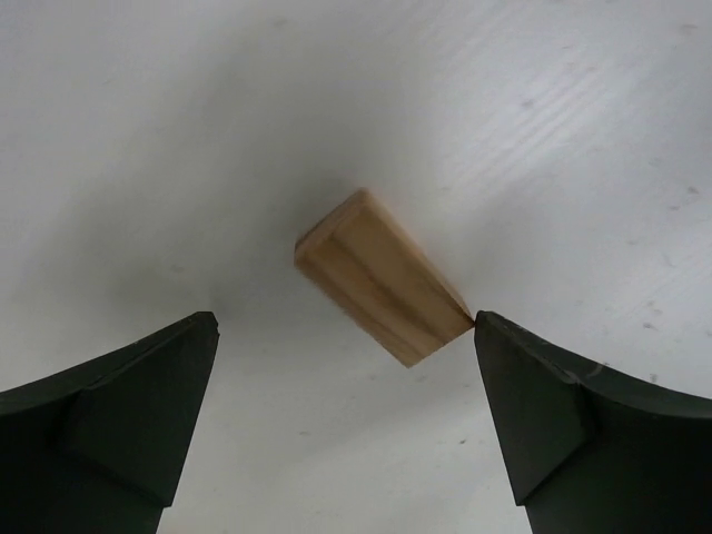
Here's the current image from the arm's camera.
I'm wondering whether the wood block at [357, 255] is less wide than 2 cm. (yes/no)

no

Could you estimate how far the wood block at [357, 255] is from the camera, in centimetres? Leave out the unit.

13.2

